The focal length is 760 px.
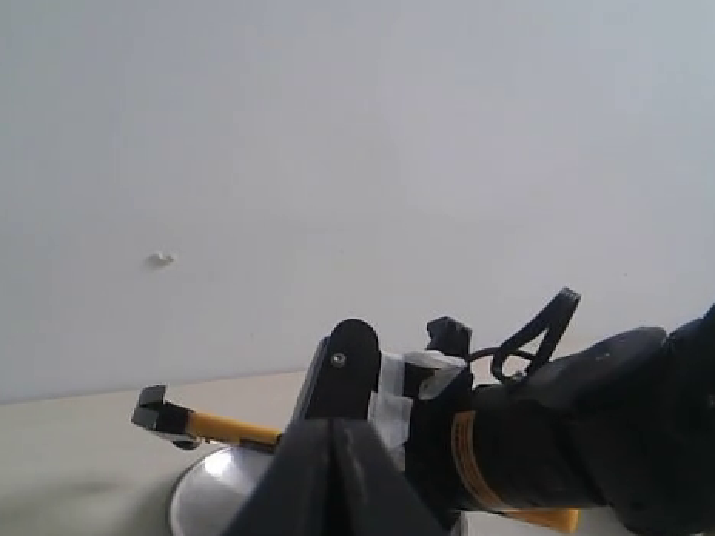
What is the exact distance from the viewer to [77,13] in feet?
1.892

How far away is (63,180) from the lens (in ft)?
2.009

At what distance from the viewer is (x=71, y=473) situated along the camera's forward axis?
552mm

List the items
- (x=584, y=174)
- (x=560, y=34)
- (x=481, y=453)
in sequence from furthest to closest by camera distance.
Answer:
(x=584, y=174)
(x=560, y=34)
(x=481, y=453)

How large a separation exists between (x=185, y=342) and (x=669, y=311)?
61.1cm

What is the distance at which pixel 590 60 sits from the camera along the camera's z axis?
0.792 metres

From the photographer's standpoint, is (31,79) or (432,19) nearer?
(31,79)

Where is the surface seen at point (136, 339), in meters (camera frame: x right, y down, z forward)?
(-0.201, 0.065, 0.682)

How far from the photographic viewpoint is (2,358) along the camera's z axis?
2.088 ft

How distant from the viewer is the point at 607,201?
86.6 centimetres

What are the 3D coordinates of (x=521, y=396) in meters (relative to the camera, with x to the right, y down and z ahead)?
(0.068, 0.054, 0.319)

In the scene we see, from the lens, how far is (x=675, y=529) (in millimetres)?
271

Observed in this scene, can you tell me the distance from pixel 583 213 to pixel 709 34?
232 millimetres

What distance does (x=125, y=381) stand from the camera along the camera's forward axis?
2.267ft

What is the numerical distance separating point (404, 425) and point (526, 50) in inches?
20.20

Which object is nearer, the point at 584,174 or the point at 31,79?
the point at 31,79

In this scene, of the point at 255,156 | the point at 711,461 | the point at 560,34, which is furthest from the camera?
the point at 560,34

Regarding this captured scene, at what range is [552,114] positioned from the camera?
0.795 meters

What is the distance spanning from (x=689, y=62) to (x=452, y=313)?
376 millimetres

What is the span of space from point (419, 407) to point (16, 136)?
0.408 m

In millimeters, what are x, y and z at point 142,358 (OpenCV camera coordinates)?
(-198, 83, 690)

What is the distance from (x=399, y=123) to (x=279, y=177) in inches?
5.06
